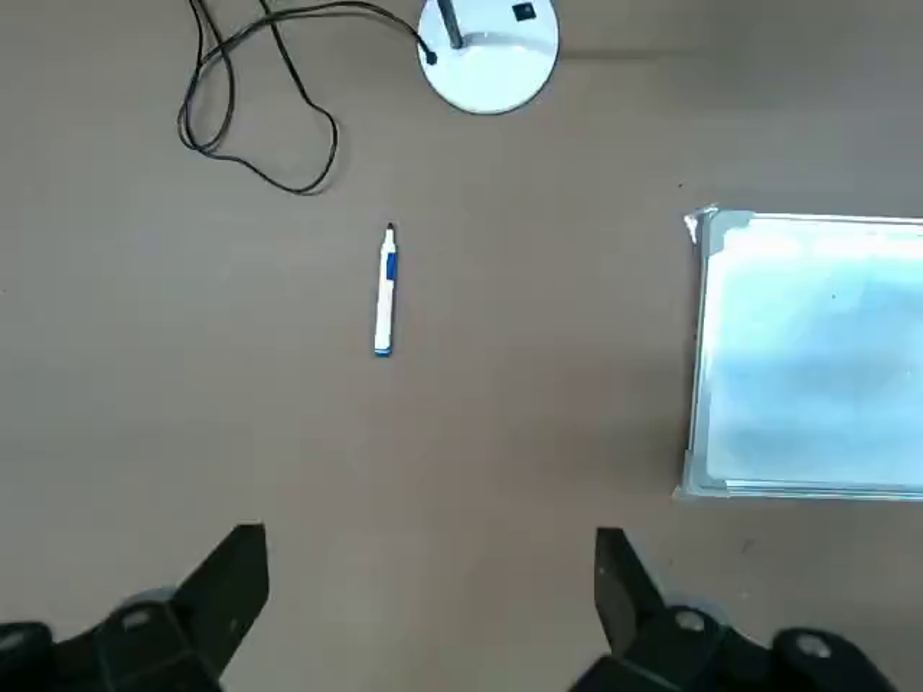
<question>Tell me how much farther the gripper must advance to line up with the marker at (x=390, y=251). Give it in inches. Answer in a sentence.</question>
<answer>To be level with the marker at (x=390, y=251), the gripper must still advance 17.0 in.</answer>
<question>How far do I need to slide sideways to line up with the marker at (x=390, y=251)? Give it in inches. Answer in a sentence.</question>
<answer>The left/right displacement of the marker at (x=390, y=251) relative to the tool tip is 2.9 in to the left.</answer>
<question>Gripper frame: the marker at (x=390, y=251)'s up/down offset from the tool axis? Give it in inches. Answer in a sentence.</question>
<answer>In the wrist camera image, the vertical offset of the marker at (x=390, y=251) from the gripper's pointing line is 4.0 in up.</answer>
